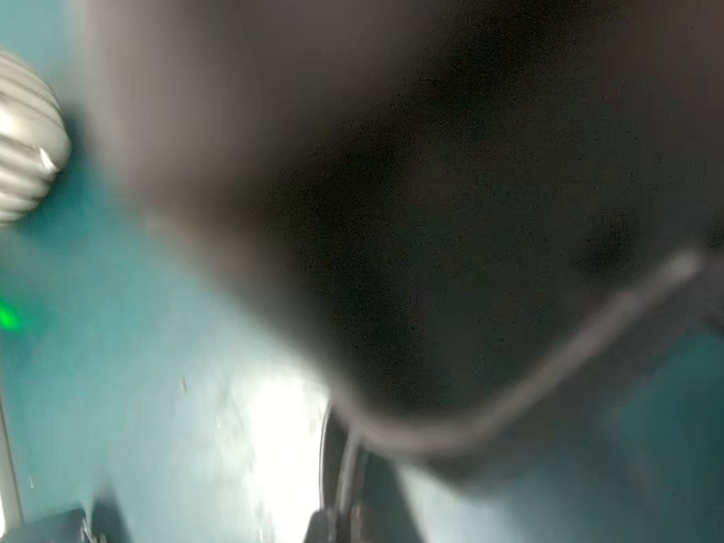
How far is the spot at pixel (253,473) from where the picture was taken? Give it in inches. Number only.
Answer: 7.5
distance camera the spot at pixel (41,430)
Give it in inches. Number only.
Answer: 9.2
Need depth of the spot at pixel (55,463) from the camera. Give it in inches. Number only.
Answer: 8.9
Need depth of the spot at pixel (75,423) from the camera. Give it in inches. Number only.
Answer: 8.9
Can you tell how much farther the camera is from the spot at pixel (50,163) than from the spot at pixel (305,373)? Give it in inches. Number only.
Answer: 2.4
Give me the direct distance from the spot at pixel (50,163) to the spot at pixel (305,373). Give it in inches. Number only.
Answer: 7.9
So how far away from us is the spot at pixel (215,336) in this picture? Give it in inches. Number only.
Answer: 8.4
